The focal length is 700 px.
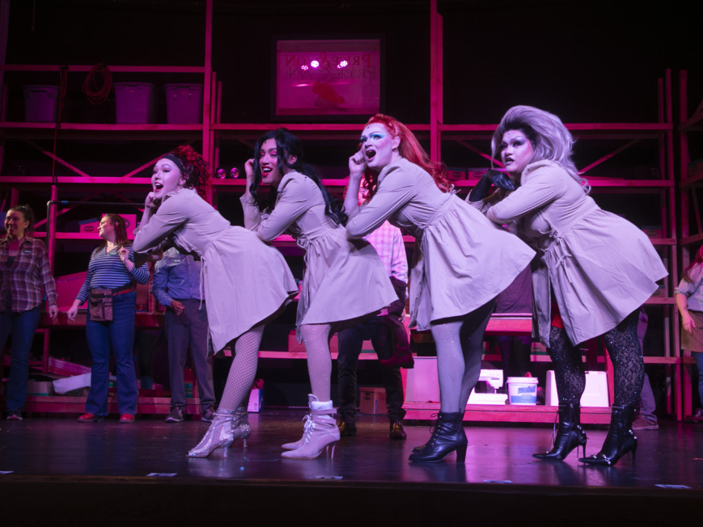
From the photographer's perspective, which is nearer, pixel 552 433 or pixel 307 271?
pixel 307 271

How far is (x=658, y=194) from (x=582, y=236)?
455 centimetres

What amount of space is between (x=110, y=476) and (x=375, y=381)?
15.8 feet

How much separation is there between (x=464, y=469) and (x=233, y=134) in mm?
4561

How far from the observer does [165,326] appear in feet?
15.7

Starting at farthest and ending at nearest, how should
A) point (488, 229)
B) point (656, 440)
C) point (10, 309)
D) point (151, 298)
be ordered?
point (151, 298) → point (10, 309) → point (656, 440) → point (488, 229)

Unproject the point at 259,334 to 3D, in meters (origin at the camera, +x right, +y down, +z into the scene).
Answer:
(-0.35, 0.26, 2.60)

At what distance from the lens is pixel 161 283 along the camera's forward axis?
4.80 metres

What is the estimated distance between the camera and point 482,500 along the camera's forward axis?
1718mm

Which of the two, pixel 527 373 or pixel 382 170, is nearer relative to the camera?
pixel 382 170

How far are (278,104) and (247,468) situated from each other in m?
4.78

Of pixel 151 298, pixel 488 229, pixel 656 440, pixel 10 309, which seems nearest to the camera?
pixel 488 229

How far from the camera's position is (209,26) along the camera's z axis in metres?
6.00

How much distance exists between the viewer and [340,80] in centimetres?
633

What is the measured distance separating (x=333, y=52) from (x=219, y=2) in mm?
1259

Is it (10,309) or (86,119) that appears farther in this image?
(86,119)

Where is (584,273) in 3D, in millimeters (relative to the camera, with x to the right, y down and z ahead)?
(791, 34, 2385)

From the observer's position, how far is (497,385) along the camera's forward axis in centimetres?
484

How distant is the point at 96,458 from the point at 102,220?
274 centimetres

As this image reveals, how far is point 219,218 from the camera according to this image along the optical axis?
106 inches

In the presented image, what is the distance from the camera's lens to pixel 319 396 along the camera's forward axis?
251cm

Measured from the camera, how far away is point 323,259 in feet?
8.68

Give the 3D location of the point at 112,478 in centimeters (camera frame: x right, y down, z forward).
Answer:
(-62, 56, 179)
